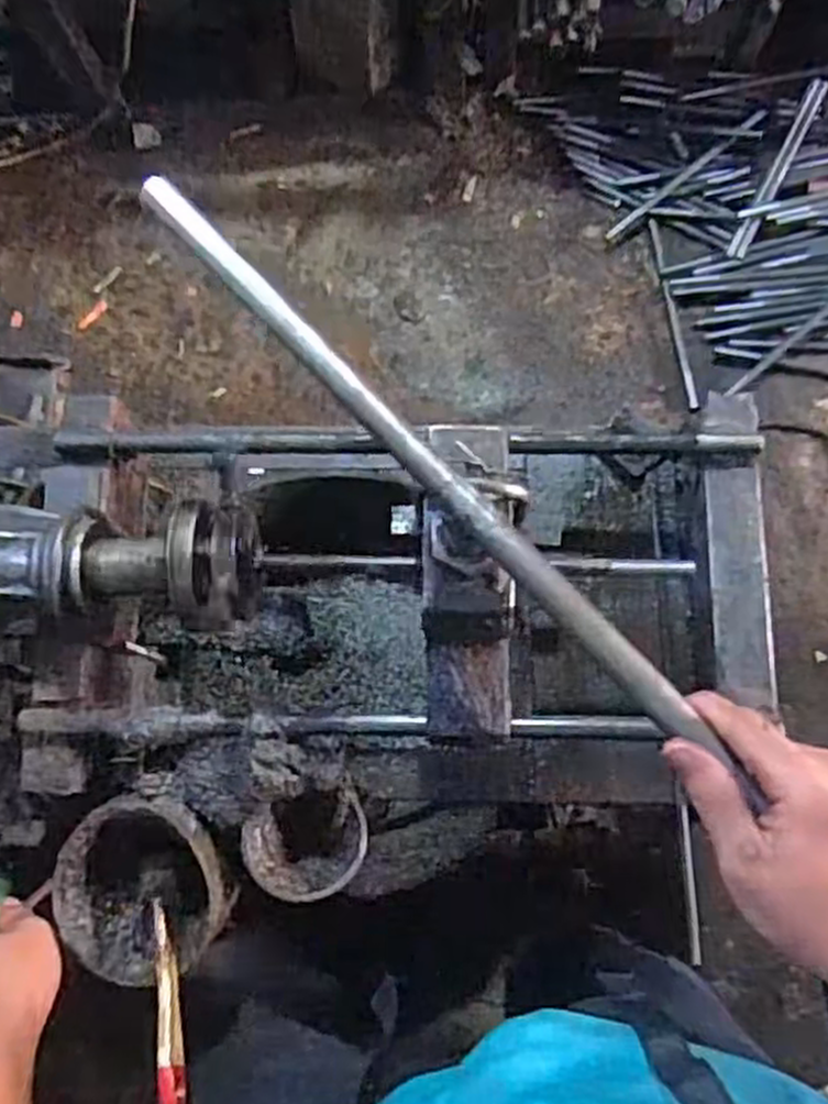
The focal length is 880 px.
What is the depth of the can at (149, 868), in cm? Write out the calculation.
Opposite edges: (141, 794), (141, 988)
Real size ≈ 14.1 cm
Size in the image = 988 − 794 = 194 px
Distance = focal length × real size / size in the image = 880 × 14.1 / 194 = 64.0 cm
